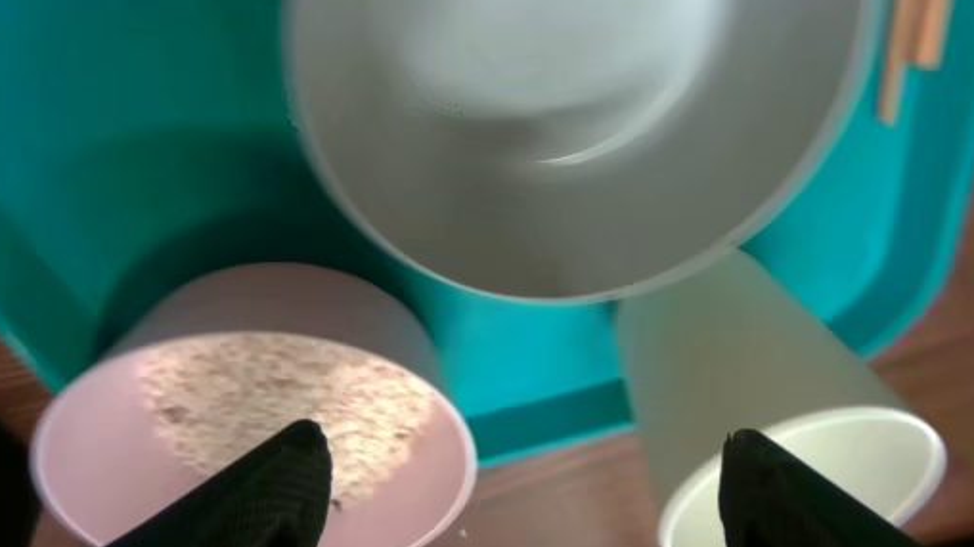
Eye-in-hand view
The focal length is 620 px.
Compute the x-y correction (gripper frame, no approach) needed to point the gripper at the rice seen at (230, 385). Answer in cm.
Move the gripper 10.1 cm to the left and 6.7 cm down.
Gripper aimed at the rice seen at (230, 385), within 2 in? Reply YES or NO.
NO.
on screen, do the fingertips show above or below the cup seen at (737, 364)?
The fingertips appear below the cup seen at (737, 364) in the image.
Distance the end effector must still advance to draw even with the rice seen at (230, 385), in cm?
9.6 cm more.
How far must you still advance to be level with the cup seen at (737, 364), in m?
About 0.066 m.
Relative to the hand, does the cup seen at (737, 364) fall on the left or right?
Right, judging by the image.
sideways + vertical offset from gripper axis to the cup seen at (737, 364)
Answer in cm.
The alignment correction needed for the cup seen at (737, 364) in the end effector's frame is 5.8 cm to the right and 3.4 cm down.
